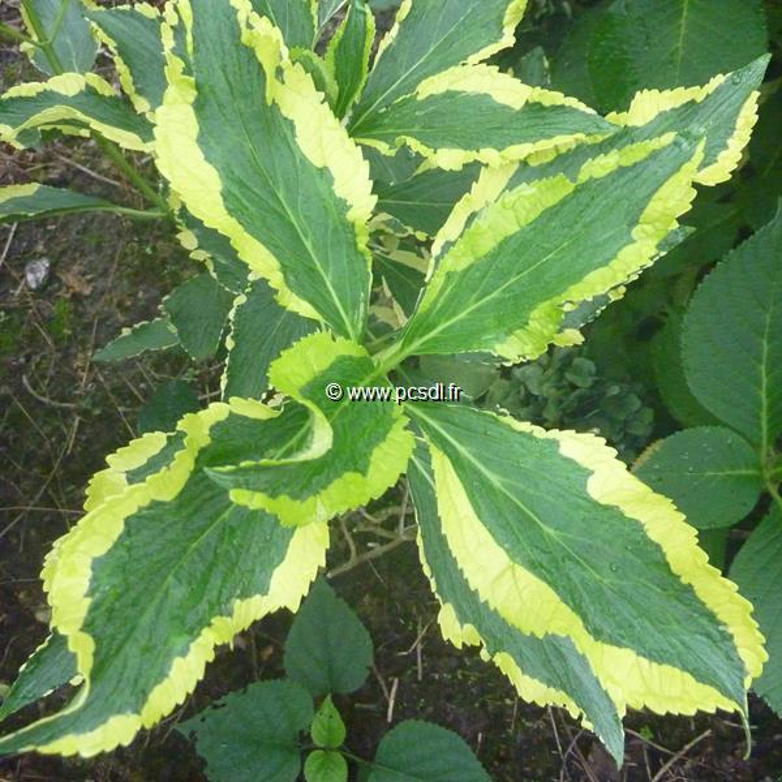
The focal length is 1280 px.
Which is nearer to us in this shot, the green leaf at (588, 561) or the green stem at (130, 172)? Answer in a sentence. -> The green leaf is closer.
distance from the green stem at (130, 172) to the green leaf at (588, 561) in meters? A rough figure will do. Answer in a sentence. -> I get 0.33 m.
Length of the green leaf at (588, 561) in meters? A rough figure will do. Tell me briefly. -> 0.14 m.
Looking at the background leaf at (705, 475), how wide is it in meters? A rough figure will do. Tell me briefly. -> Approximately 0.05 m.
Looking at the picture, what's the actual width of the green leaf at (588, 561) in meters? A rough figure will do. Tell me briefly. -> Approximately 0.06 m.
